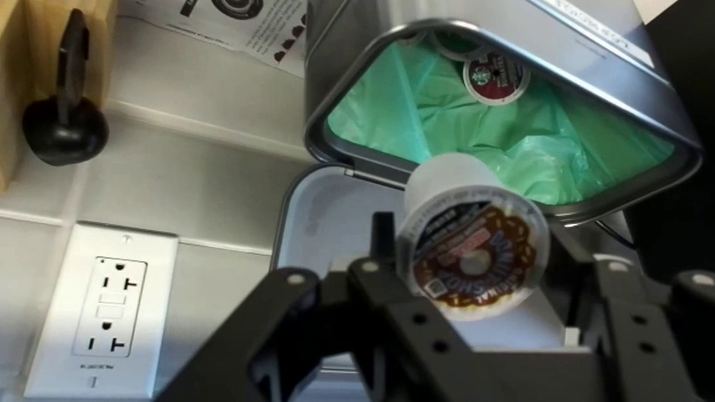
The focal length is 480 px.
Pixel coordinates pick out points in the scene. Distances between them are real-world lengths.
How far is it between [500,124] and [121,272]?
0.301 metres

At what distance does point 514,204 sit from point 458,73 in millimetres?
252

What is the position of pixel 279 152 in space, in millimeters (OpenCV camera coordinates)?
(-73, -45, 450)

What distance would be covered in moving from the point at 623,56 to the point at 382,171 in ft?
0.510

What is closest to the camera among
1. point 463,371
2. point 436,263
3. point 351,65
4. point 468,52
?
point 463,371

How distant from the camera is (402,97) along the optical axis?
302mm

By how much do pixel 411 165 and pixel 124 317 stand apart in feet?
0.719

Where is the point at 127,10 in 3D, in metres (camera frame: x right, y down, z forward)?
(-0.199, -0.165, 0.418)

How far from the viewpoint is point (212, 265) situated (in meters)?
0.378

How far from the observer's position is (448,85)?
0.358 meters

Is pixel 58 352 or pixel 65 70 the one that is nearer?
pixel 65 70

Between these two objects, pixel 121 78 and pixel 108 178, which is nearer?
pixel 108 178

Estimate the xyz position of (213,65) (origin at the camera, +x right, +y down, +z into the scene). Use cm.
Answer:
(-13.4, -12.7, 44.7)

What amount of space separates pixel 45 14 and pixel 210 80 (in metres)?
0.174

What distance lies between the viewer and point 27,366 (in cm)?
29.9

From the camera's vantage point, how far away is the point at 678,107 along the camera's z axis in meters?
0.280

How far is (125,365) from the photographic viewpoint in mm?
319

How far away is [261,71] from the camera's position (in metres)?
0.472

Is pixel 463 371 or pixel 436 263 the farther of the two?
pixel 436 263

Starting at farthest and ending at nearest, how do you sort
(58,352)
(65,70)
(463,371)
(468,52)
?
1. (468,52)
2. (58,352)
3. (65,70)
4. (463,371)

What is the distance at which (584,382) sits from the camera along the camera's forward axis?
8.7 centimetres

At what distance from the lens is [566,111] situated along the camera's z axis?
382mm

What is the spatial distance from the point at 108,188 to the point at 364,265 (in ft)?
1.005
